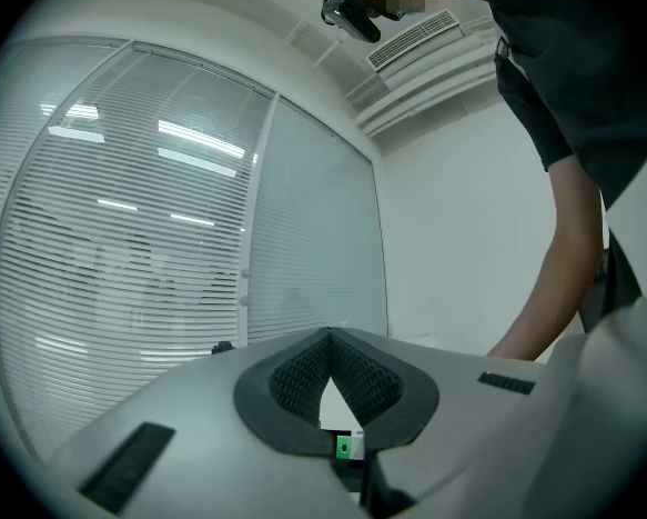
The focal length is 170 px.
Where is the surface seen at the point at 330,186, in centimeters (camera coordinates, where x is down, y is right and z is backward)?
(-49.7, 4.4, -107.1)

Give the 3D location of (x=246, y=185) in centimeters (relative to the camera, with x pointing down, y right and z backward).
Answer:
(-33.9, -35.4, -69.1)

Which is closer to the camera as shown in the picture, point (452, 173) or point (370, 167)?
point (452, 173)

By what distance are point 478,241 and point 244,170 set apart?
1628 mm

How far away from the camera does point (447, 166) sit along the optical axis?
1.205 meters

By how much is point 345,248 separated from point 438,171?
1.217m

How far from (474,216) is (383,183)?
37.31 inches

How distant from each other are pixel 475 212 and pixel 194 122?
1.913 m

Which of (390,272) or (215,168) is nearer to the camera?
(215,168)

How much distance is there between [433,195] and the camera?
1.292 meters

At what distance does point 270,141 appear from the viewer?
31.24 inches

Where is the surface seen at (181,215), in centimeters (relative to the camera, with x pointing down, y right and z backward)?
(-15.9, -52.9, -50.3)

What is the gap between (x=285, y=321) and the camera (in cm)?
73.3

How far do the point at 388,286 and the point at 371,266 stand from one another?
0.934ft

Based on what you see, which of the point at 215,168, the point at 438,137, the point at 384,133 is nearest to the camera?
the point at 215,168

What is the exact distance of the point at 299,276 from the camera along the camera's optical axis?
816mm

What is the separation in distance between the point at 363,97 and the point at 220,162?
84.20 inches

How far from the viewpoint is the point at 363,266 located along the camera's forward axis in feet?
3.873

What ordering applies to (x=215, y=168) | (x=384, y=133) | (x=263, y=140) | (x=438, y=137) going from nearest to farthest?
(x=215, y=168), (x=263, y=140), (x=438, y=137), (x=384, y=133)

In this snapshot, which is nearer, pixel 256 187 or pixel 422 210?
pixel 256 187

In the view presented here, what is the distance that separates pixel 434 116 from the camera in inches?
51.46

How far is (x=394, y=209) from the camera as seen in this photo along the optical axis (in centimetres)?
155.2

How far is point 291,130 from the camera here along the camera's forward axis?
907mm
